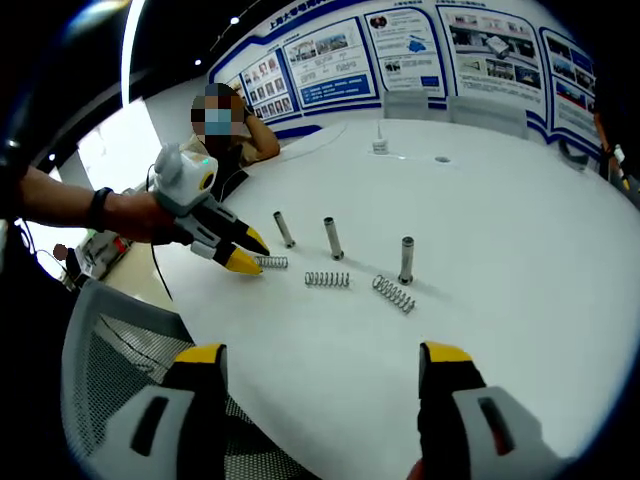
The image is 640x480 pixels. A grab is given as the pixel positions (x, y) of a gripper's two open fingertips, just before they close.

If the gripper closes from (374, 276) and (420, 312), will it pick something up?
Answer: Yes

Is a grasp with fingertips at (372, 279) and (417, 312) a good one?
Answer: Yes

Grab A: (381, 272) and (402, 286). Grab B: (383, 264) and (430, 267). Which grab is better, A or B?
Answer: B

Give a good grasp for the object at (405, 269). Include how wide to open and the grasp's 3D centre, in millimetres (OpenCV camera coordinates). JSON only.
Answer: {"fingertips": [[397, 257], [418, 268]], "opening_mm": 27, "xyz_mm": [85, 15, 203]}

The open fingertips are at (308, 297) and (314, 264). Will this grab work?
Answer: No

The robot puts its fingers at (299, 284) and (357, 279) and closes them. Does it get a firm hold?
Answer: Yes

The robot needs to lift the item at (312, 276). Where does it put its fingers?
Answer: [[294, 278], [365, 280]]

